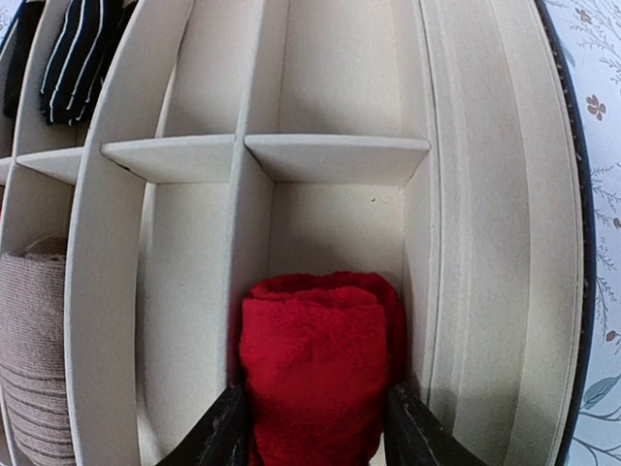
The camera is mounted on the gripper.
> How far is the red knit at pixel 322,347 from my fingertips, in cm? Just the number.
2.2
